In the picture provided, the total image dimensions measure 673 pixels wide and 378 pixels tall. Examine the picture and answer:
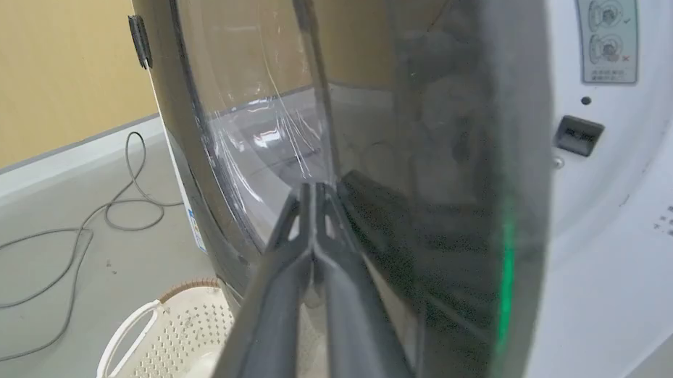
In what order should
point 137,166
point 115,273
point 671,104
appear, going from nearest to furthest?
point 671,104, point 115,273, point 137,166

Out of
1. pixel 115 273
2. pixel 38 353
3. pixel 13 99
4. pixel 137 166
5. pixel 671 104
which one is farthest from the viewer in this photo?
pixel 137 166

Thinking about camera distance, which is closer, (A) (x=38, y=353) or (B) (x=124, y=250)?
(A) (x=38, y=353)

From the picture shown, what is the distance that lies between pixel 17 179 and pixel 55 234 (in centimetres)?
25.6

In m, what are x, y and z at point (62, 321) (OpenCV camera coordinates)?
(-0.505, 0.246, 0.611)

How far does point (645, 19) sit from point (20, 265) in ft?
3.32

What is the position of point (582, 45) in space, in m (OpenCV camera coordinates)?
(0.139, -0.081, 0.205)

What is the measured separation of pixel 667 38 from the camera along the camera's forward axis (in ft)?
0.58

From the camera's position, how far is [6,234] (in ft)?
2.50

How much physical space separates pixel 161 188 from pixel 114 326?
1.337 feet

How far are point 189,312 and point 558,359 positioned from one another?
464 mm

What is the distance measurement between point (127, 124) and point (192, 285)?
2.506ft

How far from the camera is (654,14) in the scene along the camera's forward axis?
176mm

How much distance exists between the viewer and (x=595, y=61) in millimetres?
205

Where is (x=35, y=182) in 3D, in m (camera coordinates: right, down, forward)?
(-0.839, -0.017, 0.906)

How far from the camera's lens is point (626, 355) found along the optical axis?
26.8cm

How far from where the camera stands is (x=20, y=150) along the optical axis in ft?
2.78

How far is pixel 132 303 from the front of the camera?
0.65 meters

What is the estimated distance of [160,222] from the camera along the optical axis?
2.698 feet

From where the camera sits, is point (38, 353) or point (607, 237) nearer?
point (607, 237)

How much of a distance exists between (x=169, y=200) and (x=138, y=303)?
0.31 m

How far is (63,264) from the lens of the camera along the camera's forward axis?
70.8 cm

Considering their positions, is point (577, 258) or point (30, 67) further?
point (30, 67)
